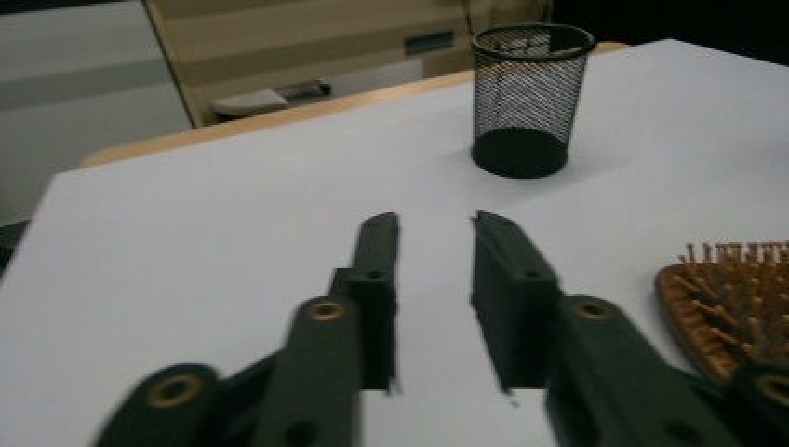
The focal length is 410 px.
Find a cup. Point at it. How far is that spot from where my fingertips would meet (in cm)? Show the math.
Where the fingertips would meet: at (429, 250), depth ~ 11.4 cm
Cup: at (540, 43), depth ~ 33.1 cm
Ahead = object depth - fingertip depth = 33.1 - 11.4 = 21.7 cm
Right of the fingertips ~ 11.0 cm
Down from the fingertips ~ -15.5 cm
Distance = sqrt(ahead**2 + right**2 + down**2) = sqrt(21.7**2 + 11.0**2 + (-15.5)**2) = 28.8 cm
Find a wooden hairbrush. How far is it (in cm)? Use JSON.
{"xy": [721, 291], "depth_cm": 20.6}
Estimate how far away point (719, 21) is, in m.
1.222
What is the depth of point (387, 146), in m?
0.390
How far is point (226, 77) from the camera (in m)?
1.356
